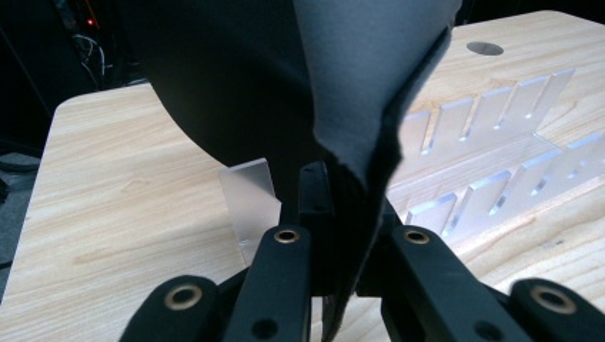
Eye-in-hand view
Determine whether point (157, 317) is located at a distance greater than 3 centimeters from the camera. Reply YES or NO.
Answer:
YES
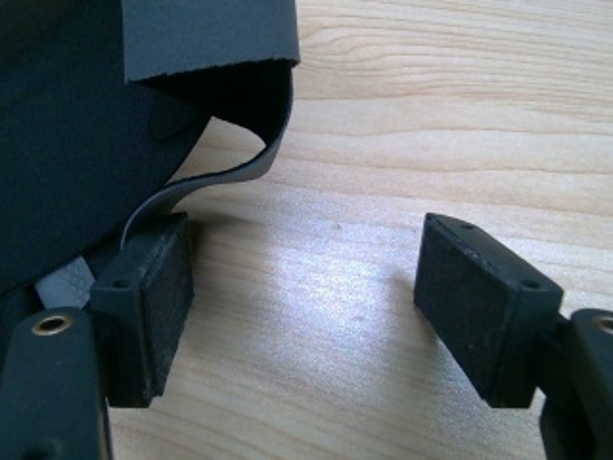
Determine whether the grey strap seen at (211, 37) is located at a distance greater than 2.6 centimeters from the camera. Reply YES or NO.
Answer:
YES
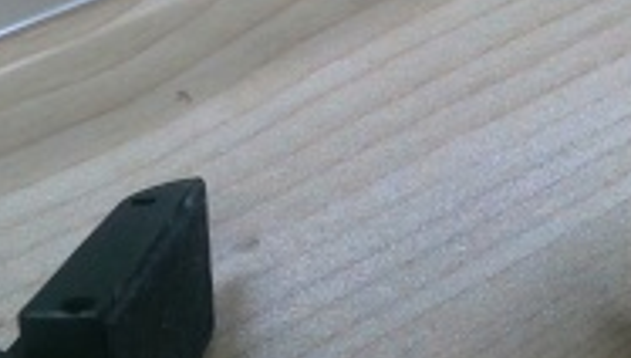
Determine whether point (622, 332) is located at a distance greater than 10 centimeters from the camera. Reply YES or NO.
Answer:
YES
